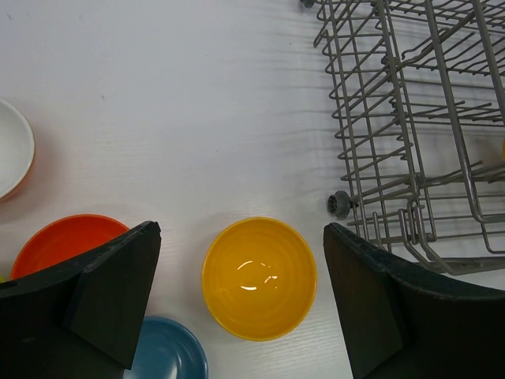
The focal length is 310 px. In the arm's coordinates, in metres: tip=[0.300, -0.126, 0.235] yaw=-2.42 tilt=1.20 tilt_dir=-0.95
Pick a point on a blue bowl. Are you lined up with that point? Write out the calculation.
Blue bowl: at (169, 351)
Going straight down, the gripper lands at: (204, 260)
Offset right in the picture ≈ -0.029 m
Offset up in the picture ≈ -0.090 m
Picture right, in the arm's axes = (cos(yaw), sin(yaw)) = (cos(-2.42), sin(-2.42)) = (-0.751, -0.661)
Picture up, in the arm's axes = (-sin(yaw), cos(yaw)) = (0.661, -0.751)
Move = offset right * picture right + offset up * picture up = -0.029 * (-0.751, -0.661) + (-0.090) * (0.661, -0.751) = (-0.038, 0.087) m
Goal = tip + move = (0.300, -0.126) + (-0.038, 0.087) = (0.262, -0.039) m
Distance to move = sqrt((-0.038)^2 + 0.087^2) = 0.095 m
Lined up (within 0.02 m)? 0.095 >= 0.02, so no
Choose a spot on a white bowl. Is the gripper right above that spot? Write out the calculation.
White bowl: at (16, 133)
Going straight down, the gripper lands at: (204, 260)
Offset right in the picture ≈ -0.194 m
Offset up in the picture ≈ 0.123 m
Picture right, in the arm's axes = (cos(yaw), sin(yaw)) = (cos(-2.42), sin(-2.42)) = (-0.751, -0.661)
Picture up, in the arm's axes = (-sin(yaw), cos(yaw)) = (0.661, -0.751)
Move = offset right * picture right + offset up * picture up = -0.194 * (-0.751, -0.661) + 0.123 * (0.661, -0.751) = (0.227, 0.036) m
Goal = tip + move = (0.300, -0.126) + (0.227, 0.036) = (0.527, -0.090) m
Distance to move = sqrt(0.227^2 + 0.036^2) = 0.230 m
Lined up (within 0.02 m)? 0.230 >= 0.02, so no
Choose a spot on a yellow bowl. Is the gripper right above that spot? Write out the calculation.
Yellow bowl: at (258, 272)
Going straight down, the gripper lands at: (204, 260)
Offset right in the picture ≈ 0.064 m
Offset up in the picture ≈ -0.011 m
Picture right, in the arm's axes = (cos(yaw), sin(yaw)) = (cos(-2.42), sin(-2.42)) = (-0.751, -0.661)
Picture up, in the arm's axes = (-sin(yaw), cos(yaw)) = (0.661, -0.751)
Move = offset right * picture right + offset up * picture up = 0.064 * (-0.751, -0.661) + (-0.011) * (0.661, -0.751) = (-0.055, -0.034) m
Goal = tip + move = (0.300, -0.126) + (-0.055, -0.034) = (0.245, -0.160) m
Distance to move = sqrt((-0.055)^2 + (-0.034)^2) = 0.065 m
Lined up (within 0.02 m)? 0.065 >= 0.02, so no
